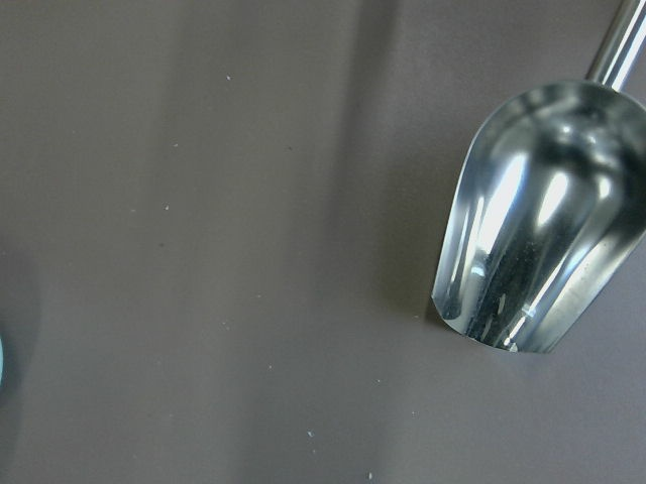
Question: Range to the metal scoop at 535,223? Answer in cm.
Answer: 27.3 cm

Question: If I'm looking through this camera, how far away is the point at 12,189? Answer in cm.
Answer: 34.3 cm

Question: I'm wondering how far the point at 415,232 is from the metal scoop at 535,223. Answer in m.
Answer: 0.071 m

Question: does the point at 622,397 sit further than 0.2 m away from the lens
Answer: yes

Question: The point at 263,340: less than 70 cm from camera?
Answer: yes

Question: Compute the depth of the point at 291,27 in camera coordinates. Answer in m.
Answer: 0.325 m

